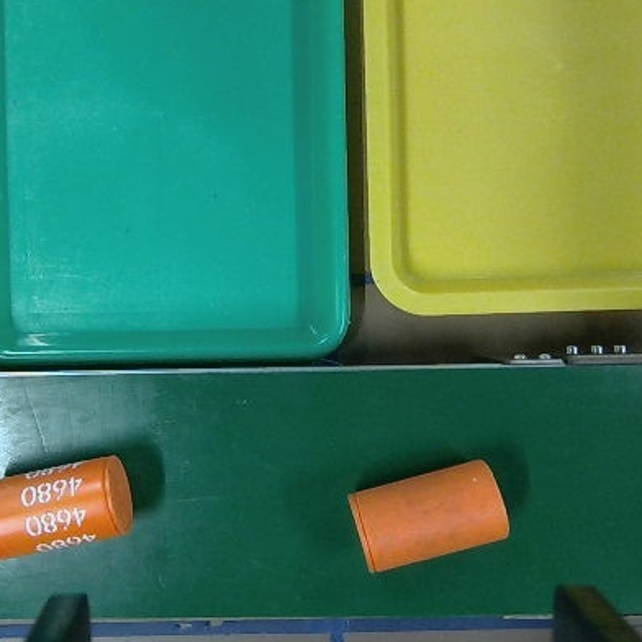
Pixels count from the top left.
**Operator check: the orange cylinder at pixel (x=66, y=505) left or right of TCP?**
I'd say left.

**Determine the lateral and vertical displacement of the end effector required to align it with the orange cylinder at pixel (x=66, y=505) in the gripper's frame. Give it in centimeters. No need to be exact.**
It's 12 centimeters left and 7 centimeters down in the gripper's frame.

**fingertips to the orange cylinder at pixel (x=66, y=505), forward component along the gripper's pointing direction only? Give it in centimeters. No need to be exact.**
Approximately 27 centimeters.

